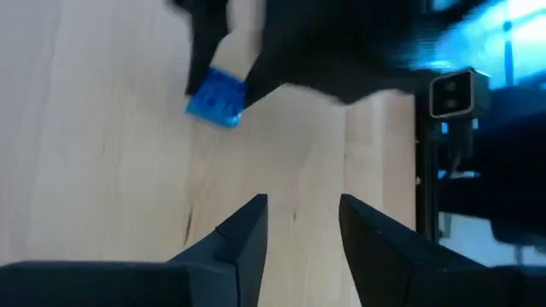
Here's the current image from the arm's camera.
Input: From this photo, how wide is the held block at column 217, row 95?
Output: I'd put it at 32 millimetres.
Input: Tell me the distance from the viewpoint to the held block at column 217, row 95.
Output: Depth: 185 millimetres.
